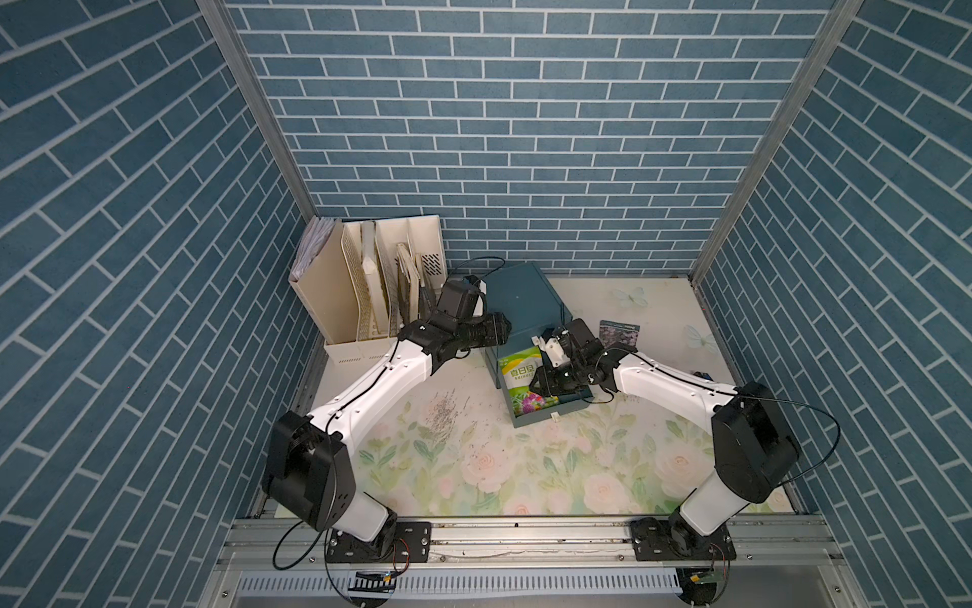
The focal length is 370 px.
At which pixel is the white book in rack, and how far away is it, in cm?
(370, 263), 88.9 cm
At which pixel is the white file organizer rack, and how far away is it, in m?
(401, 265), 0.971 m
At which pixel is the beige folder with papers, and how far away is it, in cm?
(322, 269), 84.7 cm
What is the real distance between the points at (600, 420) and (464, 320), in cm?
48.5
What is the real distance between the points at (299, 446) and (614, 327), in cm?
87.4
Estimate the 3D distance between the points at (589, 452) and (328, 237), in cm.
79.7
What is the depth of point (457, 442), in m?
0.890
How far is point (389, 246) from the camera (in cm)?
105.0
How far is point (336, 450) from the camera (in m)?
0.420
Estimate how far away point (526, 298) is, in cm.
88.3
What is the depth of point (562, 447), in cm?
88.3
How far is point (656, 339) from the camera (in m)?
1.069
